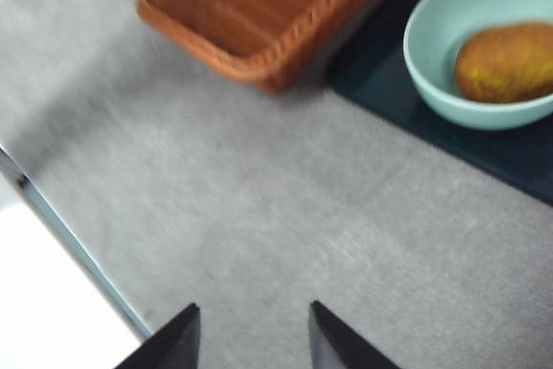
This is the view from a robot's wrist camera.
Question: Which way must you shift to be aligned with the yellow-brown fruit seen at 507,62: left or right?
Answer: right

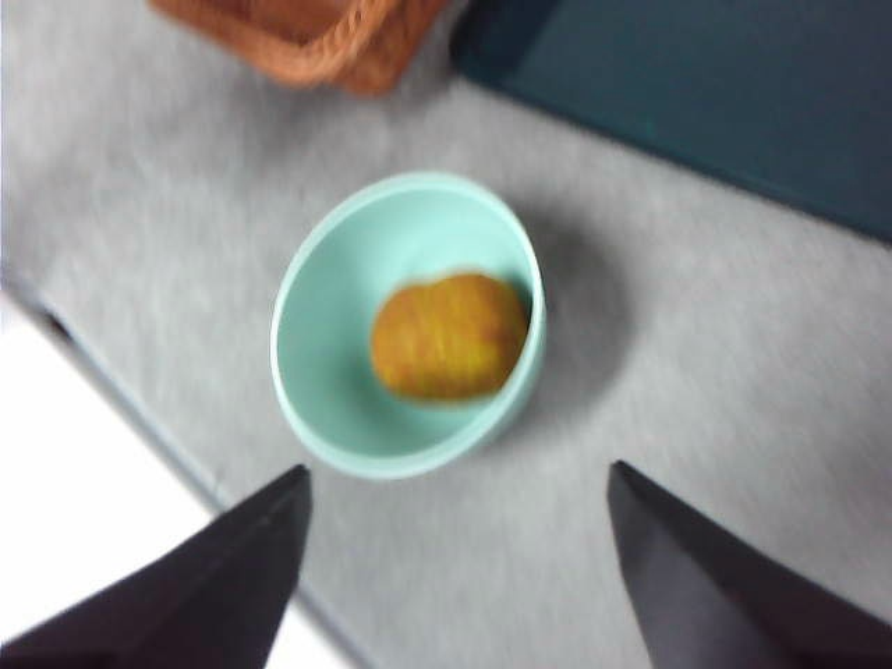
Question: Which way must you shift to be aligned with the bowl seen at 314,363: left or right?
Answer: left

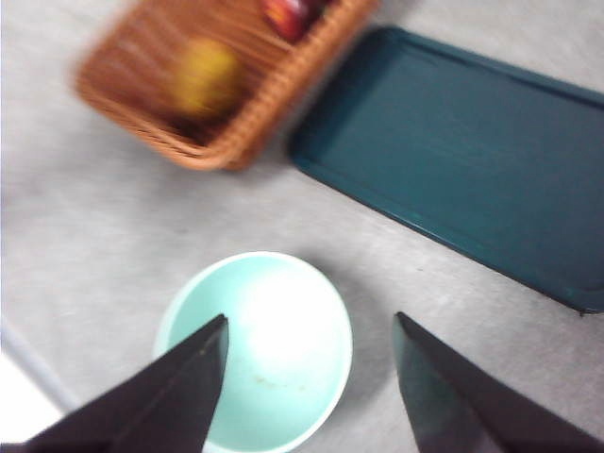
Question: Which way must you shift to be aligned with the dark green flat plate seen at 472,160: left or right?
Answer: right

